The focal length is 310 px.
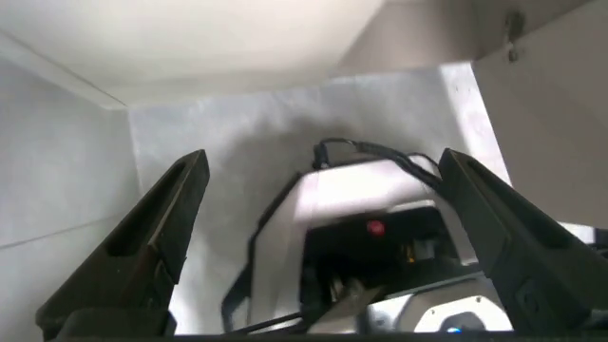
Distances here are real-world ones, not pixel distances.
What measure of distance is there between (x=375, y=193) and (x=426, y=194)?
0.10 m

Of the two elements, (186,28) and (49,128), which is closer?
(186,28)

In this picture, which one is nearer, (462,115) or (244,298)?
(244,298)

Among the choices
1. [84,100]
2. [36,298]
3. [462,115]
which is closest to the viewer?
[36,298]

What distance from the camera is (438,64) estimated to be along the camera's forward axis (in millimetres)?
722

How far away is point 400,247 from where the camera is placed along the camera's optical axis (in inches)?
23.28

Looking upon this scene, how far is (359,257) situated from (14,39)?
55.5 centimetres

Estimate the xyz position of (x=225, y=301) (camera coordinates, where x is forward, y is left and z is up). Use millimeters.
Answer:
(567, 142, -234)

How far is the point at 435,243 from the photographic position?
23.63 inches

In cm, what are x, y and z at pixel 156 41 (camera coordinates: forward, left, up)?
(34.0, 16.2, 14.7)

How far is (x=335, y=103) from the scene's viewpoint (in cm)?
80.0

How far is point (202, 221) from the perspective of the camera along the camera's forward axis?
746 millimetres

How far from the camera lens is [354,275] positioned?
0.58 m

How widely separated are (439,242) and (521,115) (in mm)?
341

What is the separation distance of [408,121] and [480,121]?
22.7 centimetres

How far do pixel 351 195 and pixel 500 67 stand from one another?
17.86 inches

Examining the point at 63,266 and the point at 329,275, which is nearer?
the point at 63,266

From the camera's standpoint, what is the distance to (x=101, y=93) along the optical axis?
0.46 metres

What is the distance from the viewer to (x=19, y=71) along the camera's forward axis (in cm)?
37.0

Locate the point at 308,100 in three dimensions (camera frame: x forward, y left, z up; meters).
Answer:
(0.786, -0.014, 0.188)

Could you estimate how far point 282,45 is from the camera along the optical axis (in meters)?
0.41

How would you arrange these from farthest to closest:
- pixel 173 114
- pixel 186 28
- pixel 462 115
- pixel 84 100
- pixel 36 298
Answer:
pixel 462 115
pixel 173 114
pixel 84 100
pixel 36 298
pixel 186 28

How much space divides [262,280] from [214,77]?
35.2 cm
